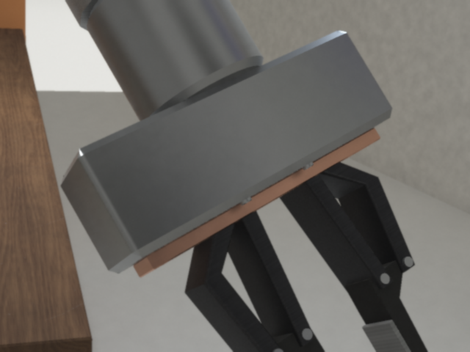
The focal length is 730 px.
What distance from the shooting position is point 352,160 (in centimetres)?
453.2

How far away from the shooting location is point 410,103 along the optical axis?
160.48 inches

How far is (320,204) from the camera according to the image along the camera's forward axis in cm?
30.6

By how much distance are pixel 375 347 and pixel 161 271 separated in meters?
2.62

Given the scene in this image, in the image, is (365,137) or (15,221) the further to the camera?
(15,221)

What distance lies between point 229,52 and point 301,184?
0.06m

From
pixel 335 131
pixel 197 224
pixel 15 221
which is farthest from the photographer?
pixel 15 221

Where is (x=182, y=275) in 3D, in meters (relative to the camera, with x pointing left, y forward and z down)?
(0.209, 2.883, 0.395)

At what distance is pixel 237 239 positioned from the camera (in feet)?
0.98

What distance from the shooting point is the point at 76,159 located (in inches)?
10.56

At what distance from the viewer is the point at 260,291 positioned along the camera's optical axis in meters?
0.30

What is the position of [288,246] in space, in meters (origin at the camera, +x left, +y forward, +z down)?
(-0.240, 3.228, 0.315)

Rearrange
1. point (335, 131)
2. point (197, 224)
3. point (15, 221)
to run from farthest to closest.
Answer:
1. point (15, 221)
2. point (335, 131)
3. point (197, 224)

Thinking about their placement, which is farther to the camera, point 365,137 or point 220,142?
point 365,137

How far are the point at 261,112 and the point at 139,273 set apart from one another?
0.08 m

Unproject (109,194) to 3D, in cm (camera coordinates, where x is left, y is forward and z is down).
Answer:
(4.6, 26.3, 0.7)

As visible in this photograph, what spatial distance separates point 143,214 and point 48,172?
930 millimetres

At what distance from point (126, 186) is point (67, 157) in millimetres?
3955

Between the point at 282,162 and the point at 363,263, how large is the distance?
56 millimetres

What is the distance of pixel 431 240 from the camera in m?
3.44

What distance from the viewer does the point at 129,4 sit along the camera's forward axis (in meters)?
0.29

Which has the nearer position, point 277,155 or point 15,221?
point 277,155

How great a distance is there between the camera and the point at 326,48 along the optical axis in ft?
1.05
